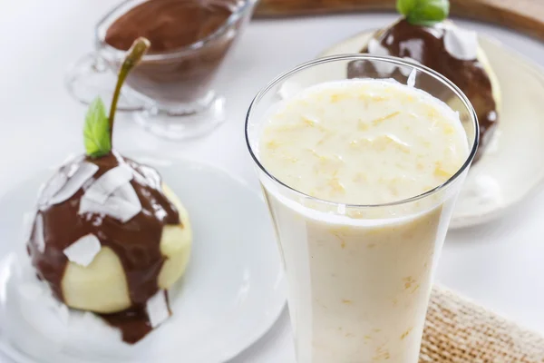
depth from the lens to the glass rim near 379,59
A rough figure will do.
About 381 mm from the camera.
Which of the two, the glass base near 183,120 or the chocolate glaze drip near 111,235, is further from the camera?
The glass base sits farther back.
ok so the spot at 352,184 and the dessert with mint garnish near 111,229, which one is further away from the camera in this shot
the dessert with mint garnish near 111,229
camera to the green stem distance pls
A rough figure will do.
Depth: 455 mm.
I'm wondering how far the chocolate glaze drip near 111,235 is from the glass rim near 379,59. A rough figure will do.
roughly 135 mm
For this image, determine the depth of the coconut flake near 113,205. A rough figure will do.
Looks like 446 mm.
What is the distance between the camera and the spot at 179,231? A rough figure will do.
The depth is 463 mm.
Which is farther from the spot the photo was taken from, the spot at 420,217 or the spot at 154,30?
It would be the spot at 154,30.
